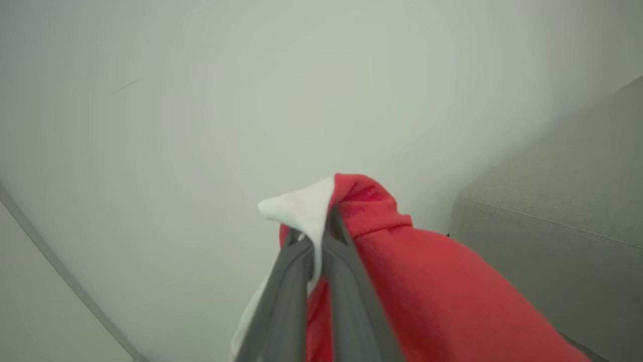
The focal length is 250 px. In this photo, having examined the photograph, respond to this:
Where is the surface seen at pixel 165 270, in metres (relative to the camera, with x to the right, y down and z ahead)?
(-0.434, 0.219, 0.664)

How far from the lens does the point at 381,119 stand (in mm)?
759

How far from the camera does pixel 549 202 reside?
0.435 metres

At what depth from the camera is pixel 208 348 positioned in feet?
2.413

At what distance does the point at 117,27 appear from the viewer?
53.5 centimetres

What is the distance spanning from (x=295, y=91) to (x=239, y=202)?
1.142 feet

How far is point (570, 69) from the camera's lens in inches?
36.32

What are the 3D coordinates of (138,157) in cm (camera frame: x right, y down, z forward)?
(-46.1, -8.7, 60.0)

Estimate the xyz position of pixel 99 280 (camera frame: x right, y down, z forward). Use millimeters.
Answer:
(-591, 237, 619)

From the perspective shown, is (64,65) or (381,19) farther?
(381,19)

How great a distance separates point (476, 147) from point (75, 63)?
1202 mm

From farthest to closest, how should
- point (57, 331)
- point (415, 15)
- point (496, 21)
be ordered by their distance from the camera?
point (496, 21) > point (415, 15) > point (57, 331)

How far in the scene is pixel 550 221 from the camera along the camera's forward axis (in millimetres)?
419

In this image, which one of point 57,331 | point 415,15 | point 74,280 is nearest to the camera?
point 57,331

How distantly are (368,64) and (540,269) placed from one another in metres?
0.648

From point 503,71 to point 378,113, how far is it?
0.516m

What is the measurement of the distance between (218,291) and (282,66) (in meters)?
0.669

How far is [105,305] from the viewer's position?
632 mm

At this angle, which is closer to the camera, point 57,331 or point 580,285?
point 580,285

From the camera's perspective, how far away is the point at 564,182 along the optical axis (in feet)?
1.463

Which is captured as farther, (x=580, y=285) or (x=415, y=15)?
(x=415, y=15)

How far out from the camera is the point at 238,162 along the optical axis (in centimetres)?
67.1

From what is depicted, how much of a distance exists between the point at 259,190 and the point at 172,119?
11.20 inches
